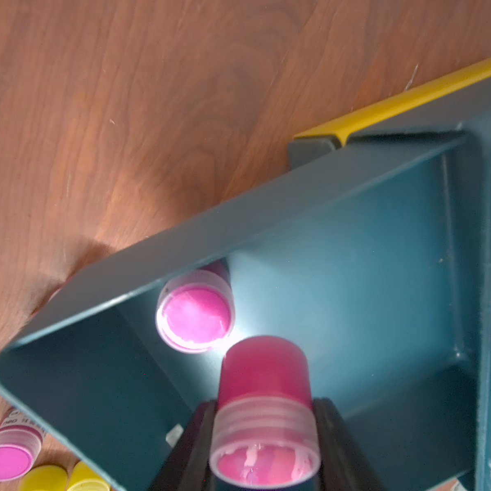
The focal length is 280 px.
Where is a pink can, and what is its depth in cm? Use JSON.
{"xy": [265, 440], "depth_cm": 7.1}
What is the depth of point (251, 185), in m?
0.21
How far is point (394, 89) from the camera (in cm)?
22.0
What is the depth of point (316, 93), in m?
0.20
